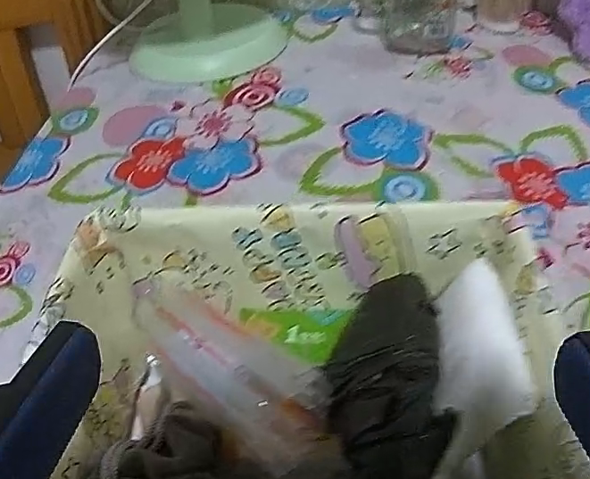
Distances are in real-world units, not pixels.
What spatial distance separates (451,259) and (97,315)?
0.160m

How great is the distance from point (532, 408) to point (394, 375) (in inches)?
2.07

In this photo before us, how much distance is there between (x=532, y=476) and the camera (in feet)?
0.589

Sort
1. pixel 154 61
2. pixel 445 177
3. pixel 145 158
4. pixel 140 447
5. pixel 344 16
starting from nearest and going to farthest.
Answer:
1. pixel 140 447
2. pixel 445 177
3. pixel 145 158
4. pixel 154 61
5. pixel 344 16

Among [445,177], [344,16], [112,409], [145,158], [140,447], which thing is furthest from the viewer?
[344,16]

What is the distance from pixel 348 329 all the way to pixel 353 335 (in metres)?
0.011

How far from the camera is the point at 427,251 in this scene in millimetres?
240

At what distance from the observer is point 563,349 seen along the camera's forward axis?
107mm

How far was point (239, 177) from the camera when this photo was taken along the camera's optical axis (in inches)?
16.28

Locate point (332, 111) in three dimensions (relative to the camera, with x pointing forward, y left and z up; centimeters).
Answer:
(47.0, -3.3, 11.1)

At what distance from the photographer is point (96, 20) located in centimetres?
63.0

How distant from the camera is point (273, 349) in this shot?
7.78 inches

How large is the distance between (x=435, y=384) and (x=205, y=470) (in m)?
0.087

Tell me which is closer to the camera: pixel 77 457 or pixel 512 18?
pixel 77 457

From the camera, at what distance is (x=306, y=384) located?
192 mm

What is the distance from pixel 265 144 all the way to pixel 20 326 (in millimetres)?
237

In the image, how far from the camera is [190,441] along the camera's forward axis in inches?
7.53

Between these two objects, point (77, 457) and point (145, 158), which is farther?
point (145, 158)

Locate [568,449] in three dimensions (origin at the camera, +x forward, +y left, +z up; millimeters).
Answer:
(156, -88, -72)

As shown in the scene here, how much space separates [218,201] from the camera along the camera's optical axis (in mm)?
394

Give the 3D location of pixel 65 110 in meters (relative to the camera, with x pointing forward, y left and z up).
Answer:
(0.505, 0.231, 0.123)

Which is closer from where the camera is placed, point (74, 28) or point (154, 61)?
point (154, 61)
